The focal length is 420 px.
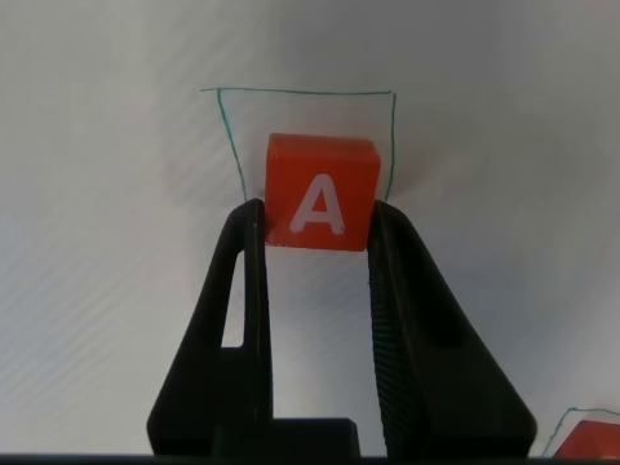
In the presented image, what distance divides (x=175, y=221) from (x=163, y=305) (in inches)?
1.41

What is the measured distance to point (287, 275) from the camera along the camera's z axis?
5.61 inches

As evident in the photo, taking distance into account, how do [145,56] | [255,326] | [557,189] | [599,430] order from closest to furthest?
[255,326], [145,56], [557,189], [599,430]

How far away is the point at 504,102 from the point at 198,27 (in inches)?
3.29

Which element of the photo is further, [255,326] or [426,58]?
[426,58]

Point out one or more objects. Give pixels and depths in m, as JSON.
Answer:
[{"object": "block", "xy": [318, 194], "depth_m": 0.110}]

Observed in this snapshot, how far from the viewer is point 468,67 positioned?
111 millimetres

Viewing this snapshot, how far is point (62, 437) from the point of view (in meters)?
0.183

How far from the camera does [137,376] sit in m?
0.165

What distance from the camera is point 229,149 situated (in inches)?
4.71

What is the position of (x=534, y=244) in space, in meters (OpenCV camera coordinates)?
(0.072, 0.004, 0.140)

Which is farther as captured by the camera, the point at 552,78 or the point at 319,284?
the point at 319,284

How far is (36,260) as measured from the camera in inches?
5.34

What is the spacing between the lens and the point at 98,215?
0.421 feet

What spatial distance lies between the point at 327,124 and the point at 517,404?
0.080m

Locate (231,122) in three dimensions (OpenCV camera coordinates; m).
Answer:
(-0.022, -0.031, 0.116)

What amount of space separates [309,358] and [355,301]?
3.2 centimetres

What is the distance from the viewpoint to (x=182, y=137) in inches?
4.61
